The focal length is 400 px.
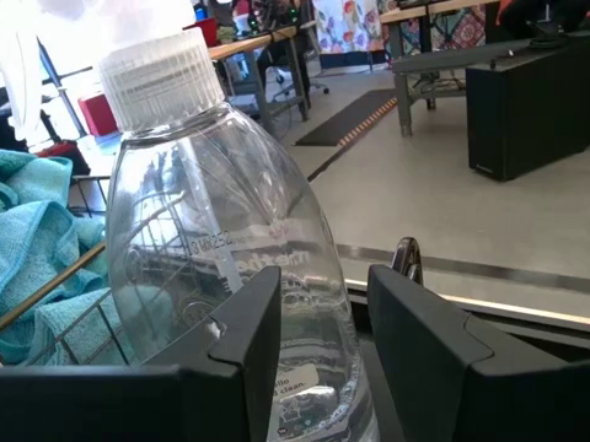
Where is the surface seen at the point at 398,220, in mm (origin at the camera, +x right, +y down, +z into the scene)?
(526, -3, 2020)

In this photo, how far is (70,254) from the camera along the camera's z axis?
0.990ft

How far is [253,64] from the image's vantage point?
3260 millimetres

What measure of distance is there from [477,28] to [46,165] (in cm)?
308.0

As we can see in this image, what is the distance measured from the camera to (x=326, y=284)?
0.486 ft

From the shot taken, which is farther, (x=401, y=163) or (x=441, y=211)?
(x=401, y=163)

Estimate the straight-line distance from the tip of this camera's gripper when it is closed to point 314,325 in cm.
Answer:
4.2

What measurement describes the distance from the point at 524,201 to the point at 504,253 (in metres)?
0.434

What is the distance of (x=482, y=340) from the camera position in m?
0.065

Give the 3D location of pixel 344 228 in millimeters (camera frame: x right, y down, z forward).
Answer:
(258, 41, 2069)

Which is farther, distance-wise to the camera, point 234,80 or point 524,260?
point 234,80

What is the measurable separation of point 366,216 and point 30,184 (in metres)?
1.882

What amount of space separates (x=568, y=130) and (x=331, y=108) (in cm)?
234.2

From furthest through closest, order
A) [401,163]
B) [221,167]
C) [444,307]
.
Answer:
[401,163] → [221,167] → [444,307]

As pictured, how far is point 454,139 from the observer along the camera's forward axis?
8.869 feet

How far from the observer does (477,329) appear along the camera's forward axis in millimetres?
69

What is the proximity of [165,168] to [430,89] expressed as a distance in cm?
300.6

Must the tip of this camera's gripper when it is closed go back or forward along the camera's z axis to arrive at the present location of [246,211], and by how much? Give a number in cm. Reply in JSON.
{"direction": "forward", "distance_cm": 2.3}

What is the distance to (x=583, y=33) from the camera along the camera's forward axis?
2015 mm

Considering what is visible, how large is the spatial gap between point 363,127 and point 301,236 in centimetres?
334.1

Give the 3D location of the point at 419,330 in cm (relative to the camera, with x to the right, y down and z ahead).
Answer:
(2.3, 2.0, 7.4)

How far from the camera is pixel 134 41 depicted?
0.385ft

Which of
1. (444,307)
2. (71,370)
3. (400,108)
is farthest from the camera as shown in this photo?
(400,108)

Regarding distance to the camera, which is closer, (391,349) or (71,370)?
(71,370)

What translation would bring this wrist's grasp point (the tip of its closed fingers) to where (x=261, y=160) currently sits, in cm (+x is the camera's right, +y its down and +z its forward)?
(-2.3, -3.9, 2.8)

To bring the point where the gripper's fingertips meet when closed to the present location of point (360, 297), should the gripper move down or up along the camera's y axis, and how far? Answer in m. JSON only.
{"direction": "down", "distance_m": 0.040}

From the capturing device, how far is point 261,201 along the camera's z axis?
0.134 m
